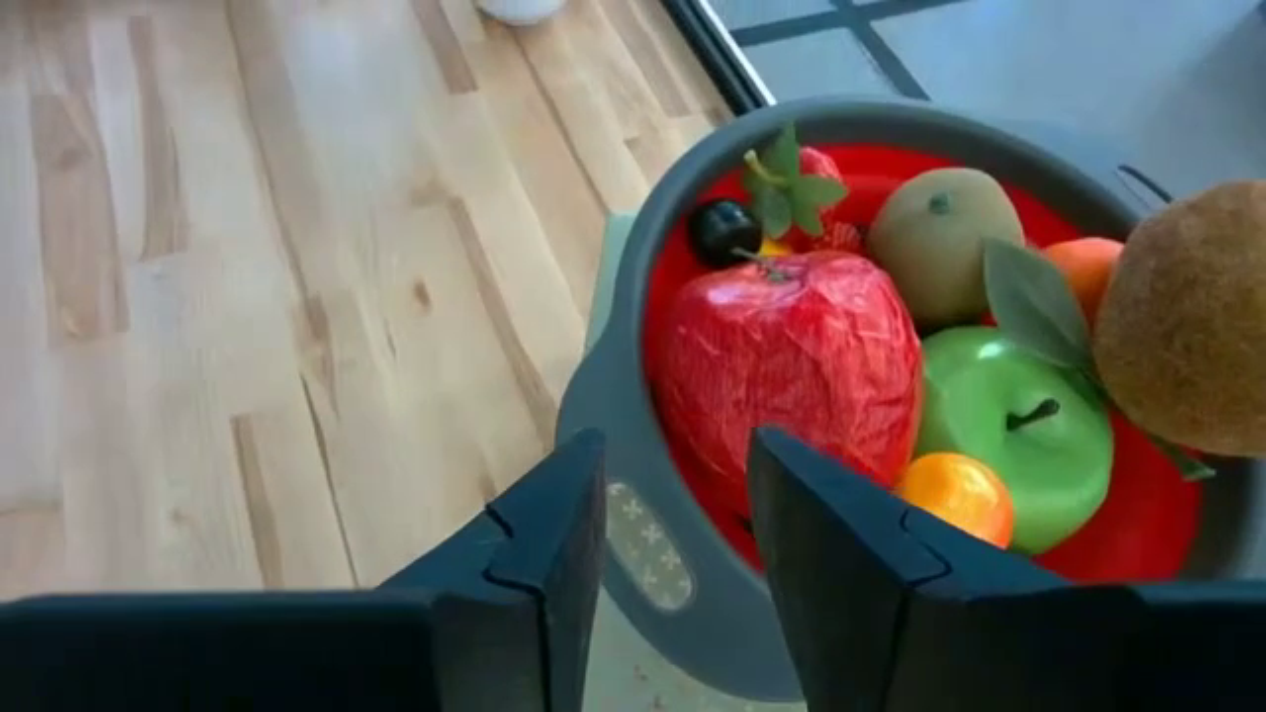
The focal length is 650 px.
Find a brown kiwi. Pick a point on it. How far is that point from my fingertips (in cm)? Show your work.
Where the fingertips would meet: at (693, 462), depth ≈ 10.9 cm
Brown kiwi: at (1179, 323), depth ≈ 16.7 cm
Forward = object depth - fingertip depth = 16.7 - 10.9 = 5.8 cm
Right of the fingertips ≈ 13.3 cm
Down from the fingertips ≈ -2.6 cm
Total distance = √(forward² + right² + down²) = √(5.8² + 13.3² + (-2.6)²) = 14.7 cm
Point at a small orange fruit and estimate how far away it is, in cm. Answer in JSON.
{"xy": [952, 485], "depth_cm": 16.9}
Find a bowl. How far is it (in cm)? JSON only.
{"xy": [683, 582], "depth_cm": 15.7}
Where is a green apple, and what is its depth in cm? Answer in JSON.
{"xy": [1013, 408], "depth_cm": 19.5}
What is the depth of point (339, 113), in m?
0.481
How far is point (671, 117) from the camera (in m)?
0.514
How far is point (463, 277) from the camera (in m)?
0.432
